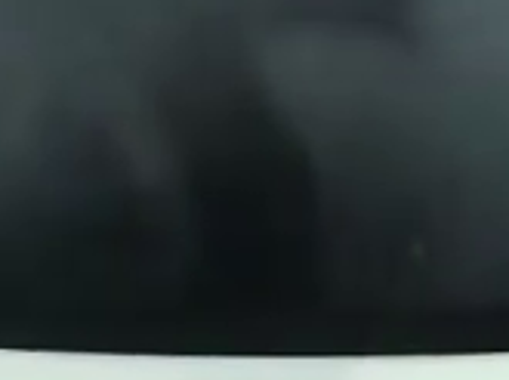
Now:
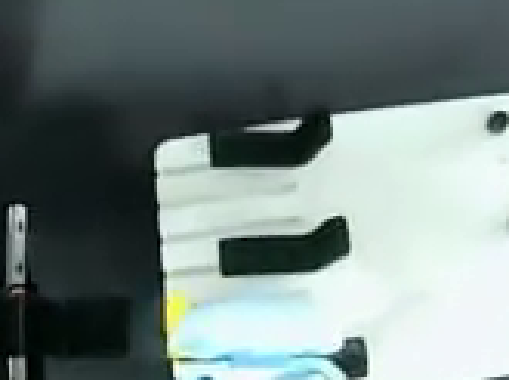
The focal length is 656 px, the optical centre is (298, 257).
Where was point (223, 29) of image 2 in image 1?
out of view
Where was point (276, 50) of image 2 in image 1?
out of view
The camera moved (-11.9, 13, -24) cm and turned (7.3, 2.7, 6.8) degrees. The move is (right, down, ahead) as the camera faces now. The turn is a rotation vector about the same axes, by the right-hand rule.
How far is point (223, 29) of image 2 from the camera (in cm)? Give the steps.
Same point in image 1: out of view, so can't triangulate
Depth ≈ 39.7 cm
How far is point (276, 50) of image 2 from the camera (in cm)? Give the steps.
Same point in image 1: out of view, so can't triangulate
Depth ≈ 39.1 cm
